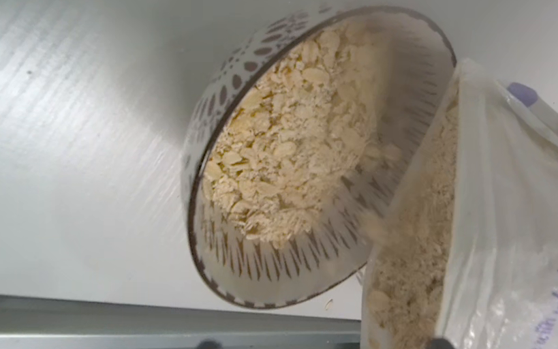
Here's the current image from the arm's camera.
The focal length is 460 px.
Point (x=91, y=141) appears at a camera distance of 0.17 m.
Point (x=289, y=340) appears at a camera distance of 0.33 m.
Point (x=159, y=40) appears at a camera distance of 0.16 m.
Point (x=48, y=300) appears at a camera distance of 0.21 m.
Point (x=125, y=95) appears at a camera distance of 0.17 m.
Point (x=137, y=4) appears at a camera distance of 0.15 m.
